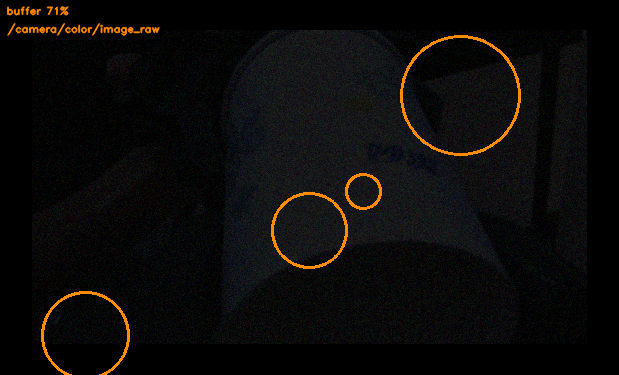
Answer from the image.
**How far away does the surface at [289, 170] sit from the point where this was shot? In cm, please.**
7.7

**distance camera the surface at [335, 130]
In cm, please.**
8.4

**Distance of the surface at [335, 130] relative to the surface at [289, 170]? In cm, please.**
1.4

